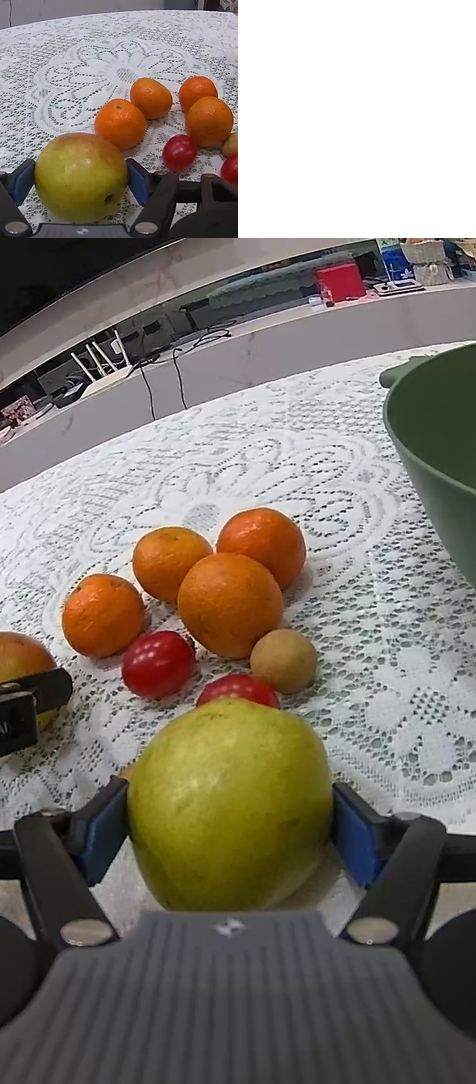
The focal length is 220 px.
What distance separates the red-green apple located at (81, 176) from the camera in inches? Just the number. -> 4.7
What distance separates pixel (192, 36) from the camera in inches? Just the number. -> 16.0
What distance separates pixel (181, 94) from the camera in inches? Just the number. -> 8.9
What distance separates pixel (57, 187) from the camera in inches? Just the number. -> 4.7
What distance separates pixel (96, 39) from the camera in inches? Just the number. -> 14.9
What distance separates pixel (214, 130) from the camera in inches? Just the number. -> 7.3
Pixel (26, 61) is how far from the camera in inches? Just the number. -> 12.8
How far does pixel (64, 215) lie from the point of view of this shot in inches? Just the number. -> 4.9
